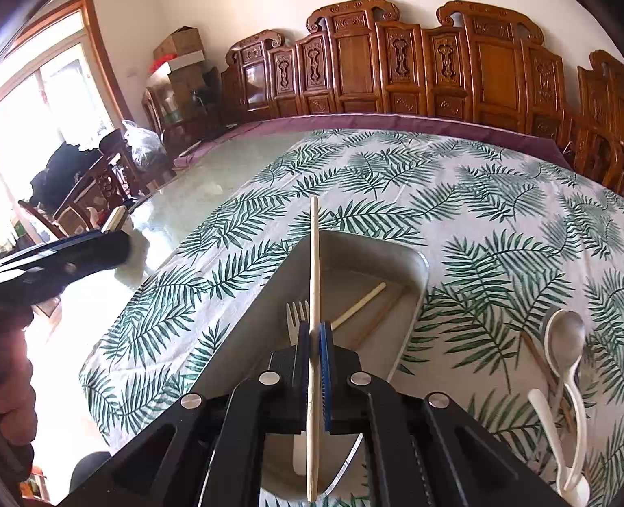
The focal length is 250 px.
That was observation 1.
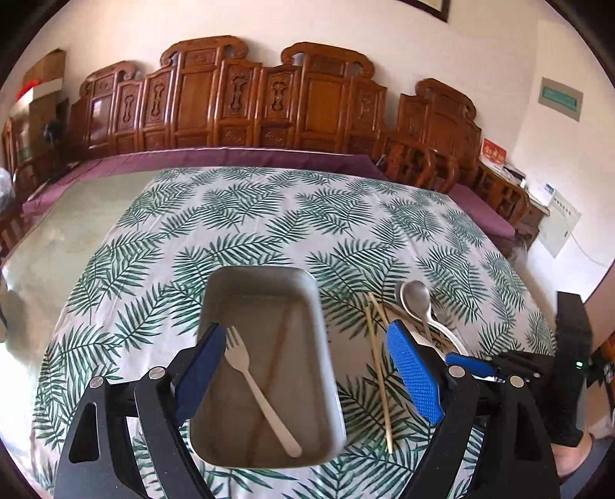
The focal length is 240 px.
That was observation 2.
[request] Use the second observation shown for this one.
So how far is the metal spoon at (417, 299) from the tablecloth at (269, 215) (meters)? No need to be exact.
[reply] 0.31 m.
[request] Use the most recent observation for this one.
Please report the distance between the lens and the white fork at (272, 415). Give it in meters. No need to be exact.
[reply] 0.19 m.
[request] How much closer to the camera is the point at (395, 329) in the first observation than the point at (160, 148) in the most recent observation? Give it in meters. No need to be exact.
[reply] 0.85 m.
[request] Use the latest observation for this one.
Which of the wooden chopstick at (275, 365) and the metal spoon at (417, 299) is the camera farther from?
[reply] The metal spoon.
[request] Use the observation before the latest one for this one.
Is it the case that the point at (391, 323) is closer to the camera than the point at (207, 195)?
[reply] Yes.
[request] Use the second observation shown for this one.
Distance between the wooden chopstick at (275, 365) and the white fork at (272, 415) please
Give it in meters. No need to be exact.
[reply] 0.06 m.
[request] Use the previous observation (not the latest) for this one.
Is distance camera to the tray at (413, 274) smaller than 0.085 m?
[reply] No.
